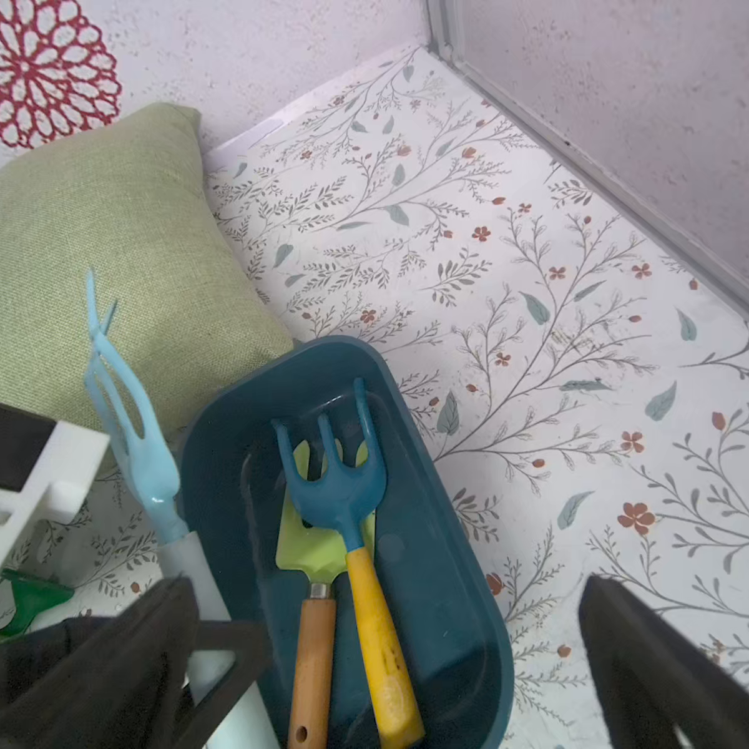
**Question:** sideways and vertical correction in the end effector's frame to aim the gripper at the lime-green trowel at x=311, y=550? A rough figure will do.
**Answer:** left by 6 centimeters, then down by 15 centimeters

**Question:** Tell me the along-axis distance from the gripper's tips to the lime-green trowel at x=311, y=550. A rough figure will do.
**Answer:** 15 centimeters

